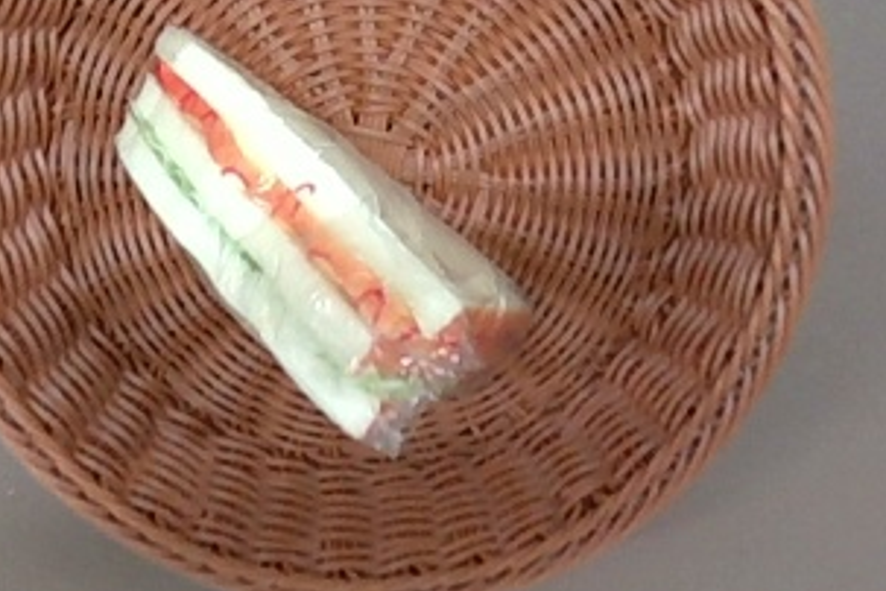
if the fingers only open to 43 mm, is the sandwich narrow enough for them? No
In this photo, with respect to the sandwich, does the basket at (671, 80) appear left or right? Right
The basket at (671, 80) doesn't move. Which direction in the frame, up or down, does the sandwich have to travel to reach it? Up
